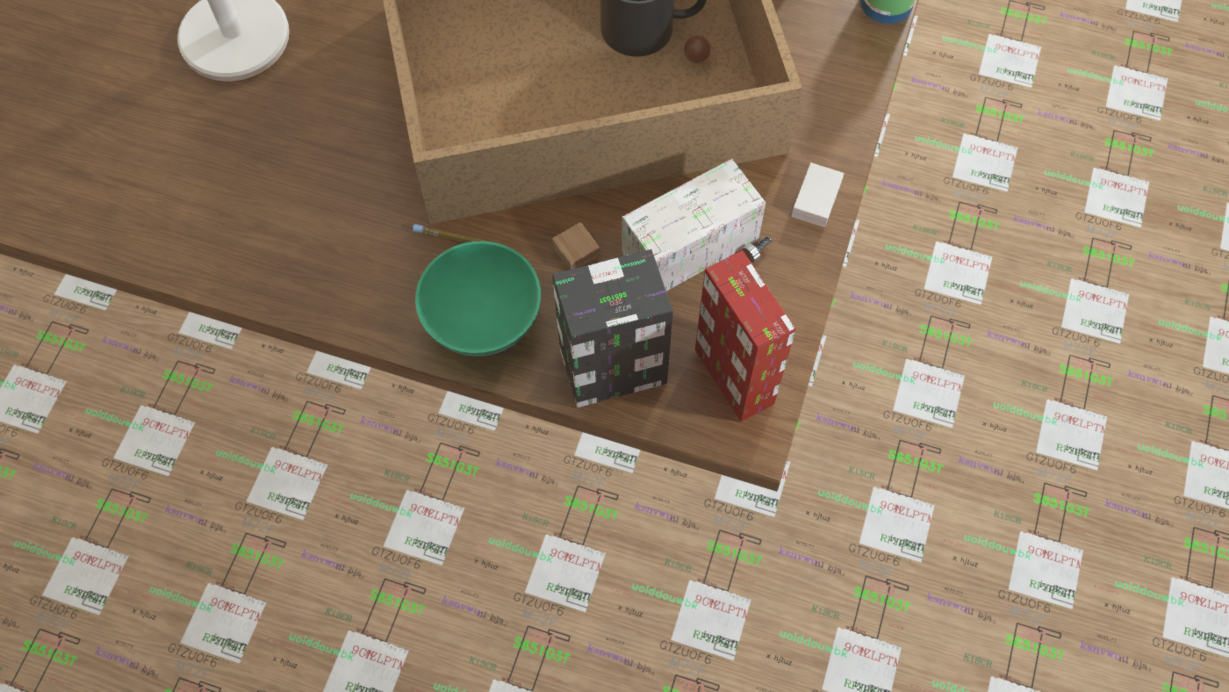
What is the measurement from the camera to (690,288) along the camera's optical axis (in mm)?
1346

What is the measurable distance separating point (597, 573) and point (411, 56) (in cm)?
92.8

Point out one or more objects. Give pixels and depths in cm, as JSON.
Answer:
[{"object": "box", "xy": [696, 223], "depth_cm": 128.8}]

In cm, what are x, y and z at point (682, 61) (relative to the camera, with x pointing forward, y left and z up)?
(146.5, -7.8, 32.4)

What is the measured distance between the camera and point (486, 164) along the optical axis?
51.29 inches

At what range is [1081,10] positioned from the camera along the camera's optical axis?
251.6 cm

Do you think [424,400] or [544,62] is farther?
[424,400]

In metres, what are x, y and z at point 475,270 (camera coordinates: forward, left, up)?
(1.336, 0.145, 0.079)

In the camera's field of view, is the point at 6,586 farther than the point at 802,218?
Yes

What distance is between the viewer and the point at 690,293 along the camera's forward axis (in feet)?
4.406

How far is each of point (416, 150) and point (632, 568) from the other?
3.206 feet

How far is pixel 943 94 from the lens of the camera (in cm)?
243.5

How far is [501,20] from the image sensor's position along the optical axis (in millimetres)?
1490

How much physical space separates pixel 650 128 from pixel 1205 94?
62.18 inches

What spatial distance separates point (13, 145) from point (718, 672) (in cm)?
123.5

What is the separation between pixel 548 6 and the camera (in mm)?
1499

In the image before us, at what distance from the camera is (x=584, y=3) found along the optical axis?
1.500 m

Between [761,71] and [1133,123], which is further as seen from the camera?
[1133,123]
